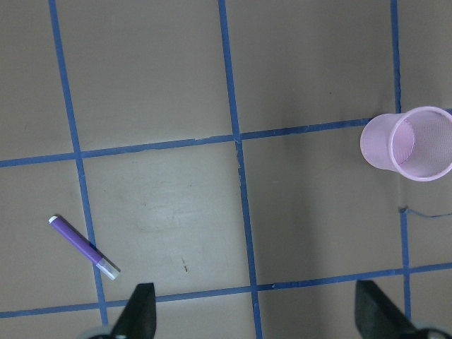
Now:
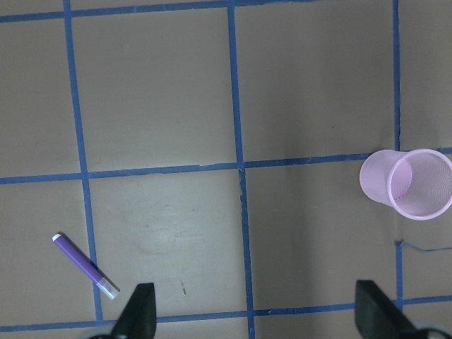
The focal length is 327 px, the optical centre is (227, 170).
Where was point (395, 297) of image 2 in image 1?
[402, 266]
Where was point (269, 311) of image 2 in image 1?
[273, 285]
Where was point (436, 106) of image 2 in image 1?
[437, 66]
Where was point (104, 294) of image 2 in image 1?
[105, 274]
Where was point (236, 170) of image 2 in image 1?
[233, 142]
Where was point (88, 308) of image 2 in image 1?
[89, 290]
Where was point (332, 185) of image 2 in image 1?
[332, 153]
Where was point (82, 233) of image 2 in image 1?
[79, 214]
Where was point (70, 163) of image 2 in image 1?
[63, 143]
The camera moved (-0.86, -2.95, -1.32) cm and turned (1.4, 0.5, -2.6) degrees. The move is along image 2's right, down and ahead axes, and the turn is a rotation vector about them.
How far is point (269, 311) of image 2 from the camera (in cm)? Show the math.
In image 1: (273, 285)
Lens distortion: small
Corrected for the turn = (273, 285) rotated by (-1.4, -0.5, 2.6) degrees = (265, 296)
Shift in y = 296 - 311 = -15 px
Pixels from centre = 296 - 170 = 126 px
Depth = (focal length * move down - pixels from centre * move ahead) / shift = (327 * (-2.95) - 126 * (-1.32)) / (-15) = (-964.65 - (-166.32)) / (-15) = -798.33 / (-15) = 53.2 cm
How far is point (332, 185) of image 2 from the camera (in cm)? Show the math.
In image 1: (332, 153)
Lens distortion: small
Corrected for the turn = (332, 153) rotated by (-1.4, -0.5, 2.6) degrees = (329, 166)
Shift in y = 166 - 185 = -19 px
Pixels from centre = 166 - 170 = -4 px
Depth = (focal length * move down - pixels from centre * move ahead) / shift = (327 * (-2.95) - (-4) * (-1.32)) / (-19) = (-964.65 - 5.28) / (-19) = -969.93 / (-19) = 51.0 cm
